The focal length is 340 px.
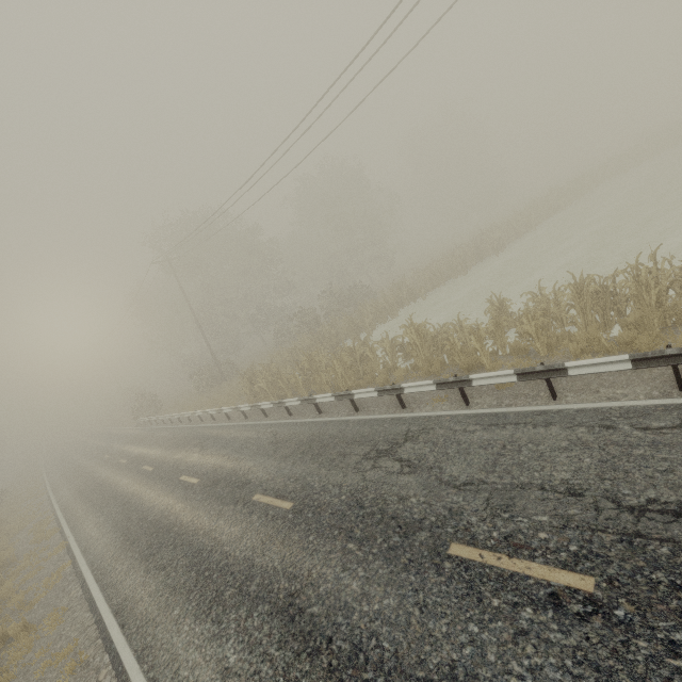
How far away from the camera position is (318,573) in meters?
5.76

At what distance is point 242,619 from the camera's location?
5.69 meters

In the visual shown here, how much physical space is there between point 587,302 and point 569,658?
837 cm

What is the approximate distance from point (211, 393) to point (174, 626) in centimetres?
2396

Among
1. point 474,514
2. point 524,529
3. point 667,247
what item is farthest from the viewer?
point 667,247

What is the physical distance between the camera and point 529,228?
28.7m

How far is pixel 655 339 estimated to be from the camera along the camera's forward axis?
7461 mm

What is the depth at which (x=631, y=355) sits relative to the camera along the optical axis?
233 inches

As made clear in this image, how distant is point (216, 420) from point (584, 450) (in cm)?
1881

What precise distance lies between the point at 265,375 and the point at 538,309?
12164 millimetres

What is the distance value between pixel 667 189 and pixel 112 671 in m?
33.1

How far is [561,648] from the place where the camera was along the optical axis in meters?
3.41

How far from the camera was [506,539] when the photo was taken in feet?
15.4

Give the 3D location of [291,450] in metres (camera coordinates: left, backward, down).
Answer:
(1.57, -10.82, 3.47)

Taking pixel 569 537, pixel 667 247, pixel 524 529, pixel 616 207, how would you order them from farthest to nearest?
1. pixel 616 207
2. pixel 667 247
3. pixel 524 529
4. pixel 569 537

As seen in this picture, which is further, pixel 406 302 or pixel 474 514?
pixel 406 302

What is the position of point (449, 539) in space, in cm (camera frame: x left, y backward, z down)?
(-163, -513, 299)

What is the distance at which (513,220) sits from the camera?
2777 centimetres

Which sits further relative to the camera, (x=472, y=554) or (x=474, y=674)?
(x=472, y=554)

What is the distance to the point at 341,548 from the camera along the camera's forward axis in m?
6.02

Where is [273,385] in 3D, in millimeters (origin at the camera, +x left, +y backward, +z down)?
(3519, -17734, 2300)

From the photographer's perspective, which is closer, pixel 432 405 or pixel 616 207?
pixel 432 405

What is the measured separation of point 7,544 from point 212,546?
17582 mm
